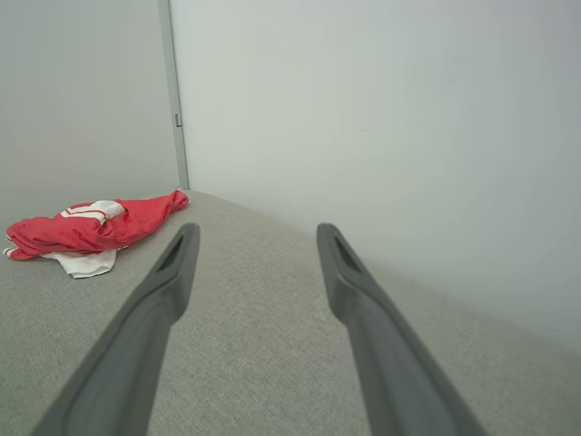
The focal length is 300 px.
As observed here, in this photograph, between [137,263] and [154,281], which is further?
[137,263]

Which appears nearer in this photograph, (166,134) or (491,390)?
(491,390)

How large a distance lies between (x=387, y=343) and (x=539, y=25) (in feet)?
1.66

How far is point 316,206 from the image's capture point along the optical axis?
660 millimetres

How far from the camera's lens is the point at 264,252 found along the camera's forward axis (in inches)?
17.23

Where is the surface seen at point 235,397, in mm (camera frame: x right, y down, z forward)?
(-46, 150, 241)

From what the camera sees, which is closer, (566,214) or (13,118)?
(566,214)

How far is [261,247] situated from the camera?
0.45m

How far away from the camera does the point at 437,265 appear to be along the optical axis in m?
0.55

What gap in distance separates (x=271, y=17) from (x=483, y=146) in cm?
44.8

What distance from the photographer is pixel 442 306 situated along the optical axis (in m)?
0.38

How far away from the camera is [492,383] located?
0.942ft

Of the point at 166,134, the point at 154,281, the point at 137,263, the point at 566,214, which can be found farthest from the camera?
the point at 166,134

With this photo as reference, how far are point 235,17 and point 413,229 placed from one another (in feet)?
1.87

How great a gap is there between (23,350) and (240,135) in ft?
1.95

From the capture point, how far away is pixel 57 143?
57.6cm

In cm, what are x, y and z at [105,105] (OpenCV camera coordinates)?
(-43.3, -26.5, 63.5)

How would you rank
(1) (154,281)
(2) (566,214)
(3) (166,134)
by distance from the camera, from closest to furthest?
1. (1) (154,281)
2. (2) (566,214)
3. (3) (166,134)

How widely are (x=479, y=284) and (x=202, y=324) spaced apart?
0.46m

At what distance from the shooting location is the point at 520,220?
0.46 m

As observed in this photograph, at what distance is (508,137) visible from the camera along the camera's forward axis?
1.444 feet

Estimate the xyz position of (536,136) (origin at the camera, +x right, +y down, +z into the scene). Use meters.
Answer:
(0.329, -0.109, 0.423)

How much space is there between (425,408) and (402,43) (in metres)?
0.54
